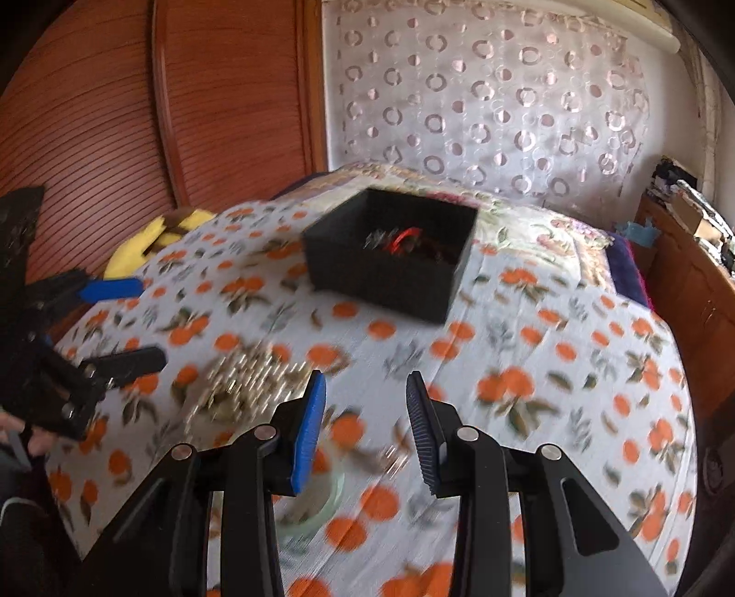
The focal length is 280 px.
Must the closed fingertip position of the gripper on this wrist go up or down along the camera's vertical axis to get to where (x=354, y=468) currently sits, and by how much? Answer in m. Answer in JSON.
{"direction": "down", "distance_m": 0.051}

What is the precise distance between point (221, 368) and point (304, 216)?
0.269 meters

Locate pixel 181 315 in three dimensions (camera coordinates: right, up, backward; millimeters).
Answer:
(-180, -5, -234)

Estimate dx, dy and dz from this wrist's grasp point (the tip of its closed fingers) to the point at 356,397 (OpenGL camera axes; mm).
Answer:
(-7, -19, -45)

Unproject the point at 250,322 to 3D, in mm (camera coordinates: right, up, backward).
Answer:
(-97, -11, -225)

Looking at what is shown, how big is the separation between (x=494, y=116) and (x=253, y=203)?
1808 mm

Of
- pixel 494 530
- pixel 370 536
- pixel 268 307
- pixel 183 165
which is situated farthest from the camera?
pixel 183 165

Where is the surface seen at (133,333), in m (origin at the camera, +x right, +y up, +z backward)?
(-0.236, -0.024, -0.216)

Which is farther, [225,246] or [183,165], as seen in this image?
[183,165]

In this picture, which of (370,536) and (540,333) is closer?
(370,536)

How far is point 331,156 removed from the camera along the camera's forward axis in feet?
7.025

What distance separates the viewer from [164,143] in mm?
587

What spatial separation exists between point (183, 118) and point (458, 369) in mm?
1000

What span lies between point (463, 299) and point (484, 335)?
4.4 centimetres

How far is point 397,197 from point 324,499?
0.920ft

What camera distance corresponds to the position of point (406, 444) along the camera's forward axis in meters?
0.149

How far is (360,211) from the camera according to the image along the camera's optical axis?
291 millimetres

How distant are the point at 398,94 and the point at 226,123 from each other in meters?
1.413

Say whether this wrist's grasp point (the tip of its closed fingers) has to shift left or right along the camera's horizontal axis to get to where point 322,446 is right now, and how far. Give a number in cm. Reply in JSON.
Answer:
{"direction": "left", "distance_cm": 2.6}

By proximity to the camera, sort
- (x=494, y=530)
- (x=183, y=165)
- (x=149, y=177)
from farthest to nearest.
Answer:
(x=183, y=165), (x=149, y=177), (x=494, y=530)

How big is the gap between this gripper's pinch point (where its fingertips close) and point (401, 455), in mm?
52

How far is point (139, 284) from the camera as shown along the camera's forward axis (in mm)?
179

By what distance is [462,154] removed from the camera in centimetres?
170.0

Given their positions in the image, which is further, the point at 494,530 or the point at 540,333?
the point at 540,333

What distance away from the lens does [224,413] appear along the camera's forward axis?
6.31 inches

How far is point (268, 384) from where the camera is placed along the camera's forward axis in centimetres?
16.6

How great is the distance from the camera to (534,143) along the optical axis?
1.392 m
